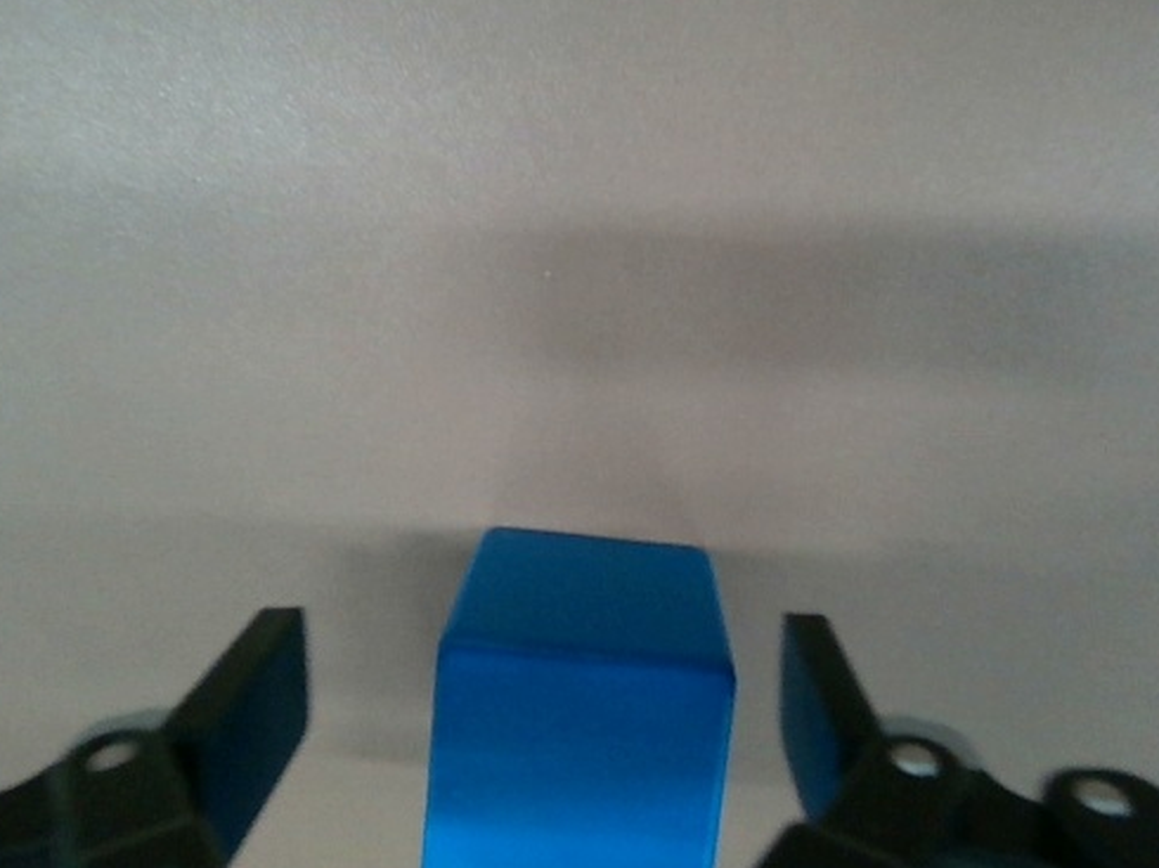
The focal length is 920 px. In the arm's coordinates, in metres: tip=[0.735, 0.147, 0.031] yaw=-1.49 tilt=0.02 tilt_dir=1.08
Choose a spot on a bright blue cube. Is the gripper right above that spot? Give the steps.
Bright blue cube: pixel (580, 708)
Going straight down, the gripper lands at: (553, 644)
Offset right in the picture ≈ 0.005 m
Offset up in the picture ≈ -0.006 m
Picture right, in the arm's axes = (cos(yaw), sin(yaw)) = (cos(-1.49), sin(-1.49)) = (0.081, -0.997)
Picture up, in the arm's axes = (-sin(yaw), cos(yaw)) = (0.997, 0.081)
Move = offset right × picture right + offset up × picture up = 0.005 × (0.081, -0.997) + (-0.006) × (0.997, 0.081) = (-0.006, -0.005) m
Target = tip + move = (0.735, 0.147) + (-0.006, -0.005) = (0.729, 0.142) m
Length of the move = √((-0.006)² + (-0.005)²) = 0.008 m
Lined up (within 0.02 m)? 0.008 < 0.02, so yes
